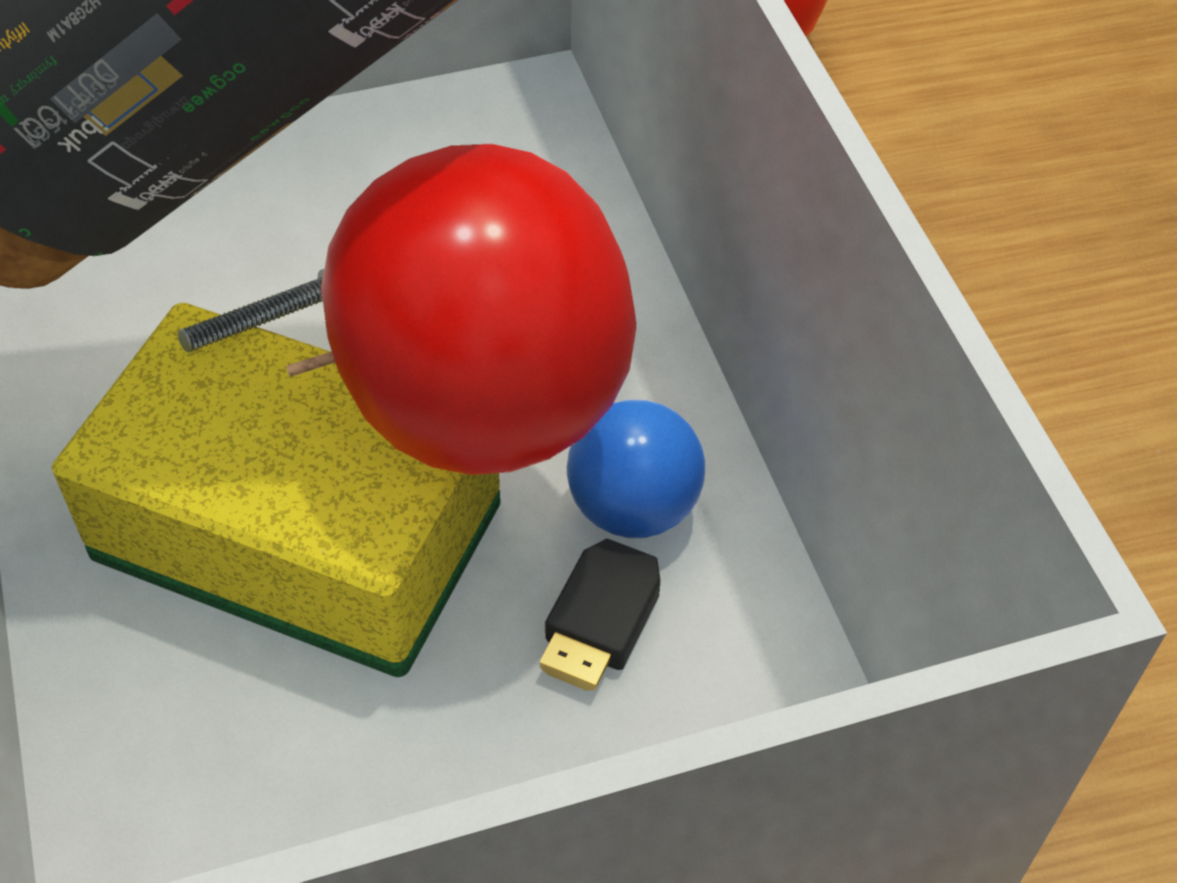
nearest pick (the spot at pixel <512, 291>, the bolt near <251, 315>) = the spot at pixel <512, 291>
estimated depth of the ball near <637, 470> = 0.37 m
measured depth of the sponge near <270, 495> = 0.36 m
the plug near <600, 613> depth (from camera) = 0.38 m
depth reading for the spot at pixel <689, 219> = 0.43 m
